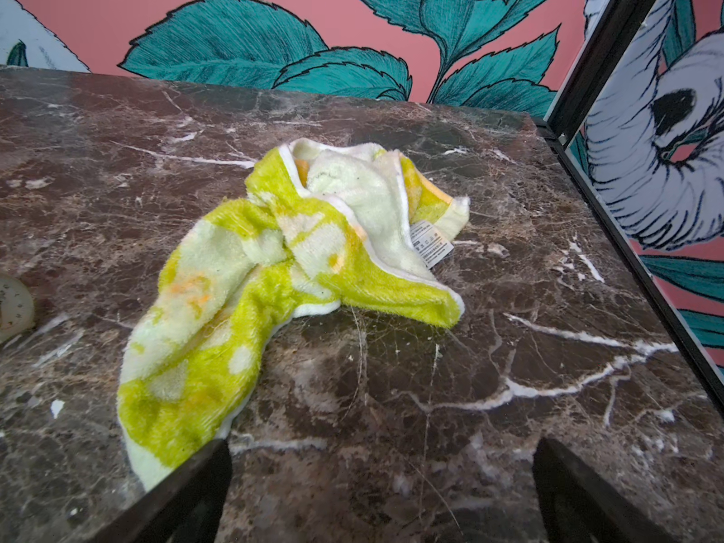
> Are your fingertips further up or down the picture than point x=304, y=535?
Up
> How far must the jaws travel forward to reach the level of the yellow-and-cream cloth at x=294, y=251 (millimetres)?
95 mm
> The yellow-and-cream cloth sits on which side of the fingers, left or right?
Left
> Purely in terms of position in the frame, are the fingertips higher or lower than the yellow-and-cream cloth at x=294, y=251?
Lower
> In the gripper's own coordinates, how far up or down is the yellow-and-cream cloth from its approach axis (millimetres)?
Up 25 mm
